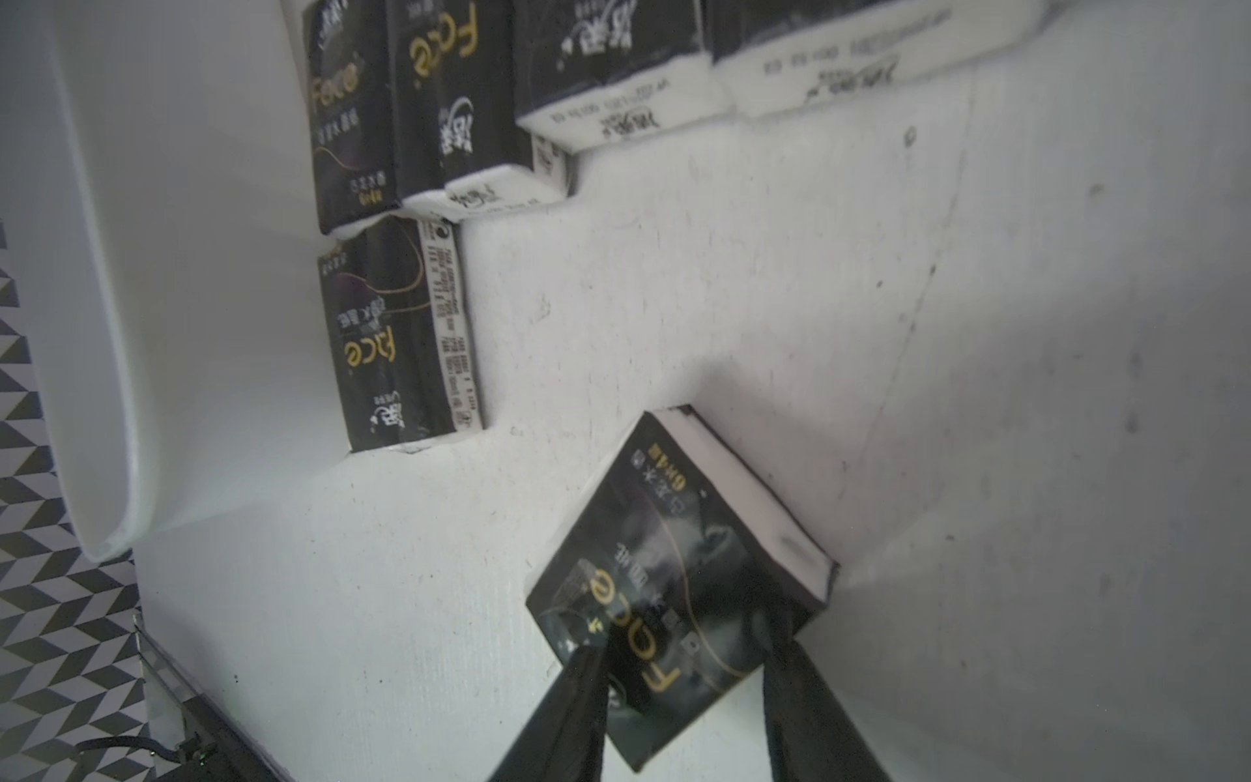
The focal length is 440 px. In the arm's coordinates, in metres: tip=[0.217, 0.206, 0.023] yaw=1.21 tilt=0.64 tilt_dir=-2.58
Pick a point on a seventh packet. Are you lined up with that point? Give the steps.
Seventh packet: pixel (676, 542)
Going straight down, the gripper lands at: (669, 656)
Error right in the image ≈ 0.006 m
Error up in the image ≈ 0.028 m
Image right, in the arm's axes = (cos(yaw), sin(yaw)) = (cos(1.21), sin(1.21)) = (0.353, 0.936)
Image up, in the arm's axes = (-sin(yaw), cos(yaw)) = (-0.936, 0.353)
Move = error right * image right + error up * image up = 0.006 * (0.353, 0.936) + 0.028 * (-0.936, 0.353) = (-0.024, 0.015) m
Goal = tip + move = (0.217, 0.206) + (-0.024, 0.015) = (0.193, 0.221) m
Distance to move = sqrt((-0.024)^2 + 0.015^2) = 0.028 m
Lined up (within 0.02 m)? 0.028 >= 0.02, so no
